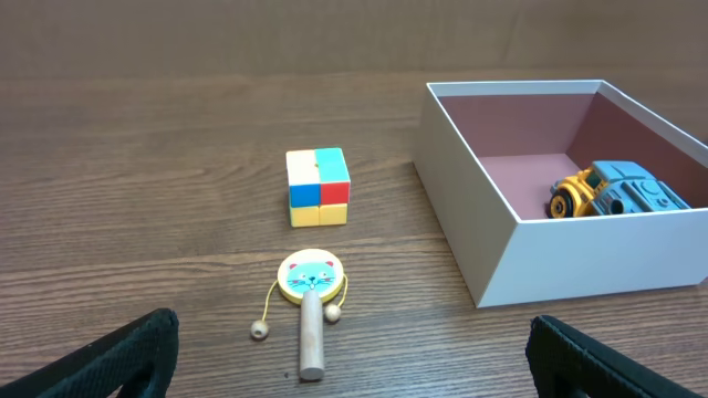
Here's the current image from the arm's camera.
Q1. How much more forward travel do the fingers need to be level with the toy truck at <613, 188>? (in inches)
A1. About 7 in along the axis.

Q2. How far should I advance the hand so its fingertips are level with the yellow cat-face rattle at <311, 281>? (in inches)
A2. 6 in.

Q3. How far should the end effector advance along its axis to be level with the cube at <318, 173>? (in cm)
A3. Around 21 cm to go.

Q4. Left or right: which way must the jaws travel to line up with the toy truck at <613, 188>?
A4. My answer: right.

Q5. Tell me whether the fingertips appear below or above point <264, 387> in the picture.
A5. The fingertips appear above point <264, 387> in the picture.

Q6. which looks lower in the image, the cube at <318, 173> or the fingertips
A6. In the image, the fingertips appear lower than the cube at <318, 173>.

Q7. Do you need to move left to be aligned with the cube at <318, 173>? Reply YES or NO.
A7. YES

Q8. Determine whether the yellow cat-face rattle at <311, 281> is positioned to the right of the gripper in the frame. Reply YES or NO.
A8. NO

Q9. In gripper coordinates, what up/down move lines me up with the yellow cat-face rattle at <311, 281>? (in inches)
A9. Move the gripper 4 in down.

